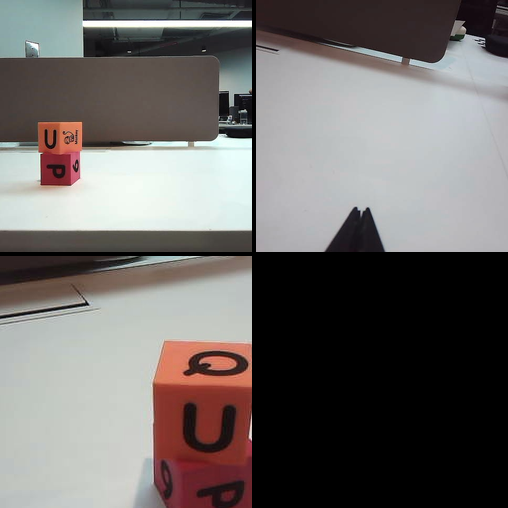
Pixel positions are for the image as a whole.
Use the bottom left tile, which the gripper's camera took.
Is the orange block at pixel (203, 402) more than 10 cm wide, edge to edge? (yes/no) No.
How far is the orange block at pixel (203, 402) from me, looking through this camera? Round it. 23 cm.
